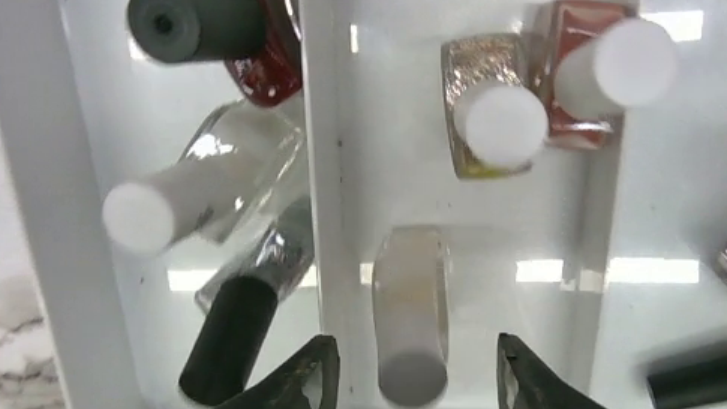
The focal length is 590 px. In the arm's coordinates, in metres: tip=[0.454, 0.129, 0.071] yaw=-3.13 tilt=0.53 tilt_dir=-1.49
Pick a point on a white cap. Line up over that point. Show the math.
White cap: at (627, 65)
Going straight down, the gripper lands at: (416, 347)
Offset right in the picture ≈ 0.041 m
Offset up in the picture ≈ 0.068 m
Picture right, in the arm's axes = (cos(yaw), sin(yaw)) = (cos(-3.13), sin(-3.13)) = (-1.000, -0.012)
Picture up, in the arm's axes = (-sin(yaw), cos(yaw)) = (0.012, -1.000)
Move = offset right × picture right + offset up × picture up = 0.041 × (-1.000, -0.012) + 0.068 × (0.012, -1.000) = (-0.040, -0.068) m
Goal = tip + move = (0.454, 0.129) + (-0.040, -0.068) = (0.414, 0.061) m
Length of the move = √((-0.040)² + (-0.068)²) = 0.079 m
Lined up to begin with (within 0.02 m)? 0.079 ≥ 0.02, so no
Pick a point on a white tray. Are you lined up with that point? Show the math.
White tray: at (580, 255)
Going straight down, the gripper lands at: (416, 347)
Offset right in the picture ≈ 0.050 m
Offset up in the picture ≈ 0.008 m
Picture right, in the arm's axes = (cos(yaw), sin(yaw)) = (cos(-3.13), sin(-3.13)) = (-1.000, -0.012)
Picture up, in the arm's axes = (-sin(yaw), cos(yaw)) = (0.012, -1.000)
Move = offset right × picture right + offset up × picture up = 0.050 × (-1.000, -0.012) + 0.008 × (0.012, -1.000) = (-0.050, -0.009) m
Goal = tip + move = (0.454, 0.129) + (-0.050, -0.009) = (0.404, 0.120) m
Length of the move = √((-0.050)² + (-0.009)²) = 0.051 m
Lined up (within 0.02 m)? 0.051 ≥ 0.02, so no
